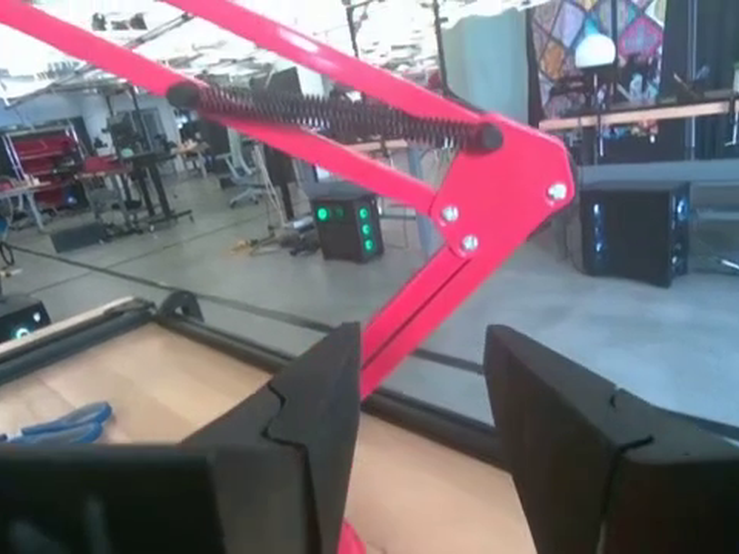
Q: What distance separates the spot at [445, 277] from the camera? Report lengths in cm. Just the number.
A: 21.2
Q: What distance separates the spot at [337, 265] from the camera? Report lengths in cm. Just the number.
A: 377.4
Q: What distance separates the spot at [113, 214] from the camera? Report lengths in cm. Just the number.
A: 513.8
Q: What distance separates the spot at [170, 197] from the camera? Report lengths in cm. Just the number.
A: 523.2
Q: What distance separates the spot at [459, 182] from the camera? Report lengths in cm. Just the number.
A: 19.7
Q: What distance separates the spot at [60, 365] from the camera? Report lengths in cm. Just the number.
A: 74.7
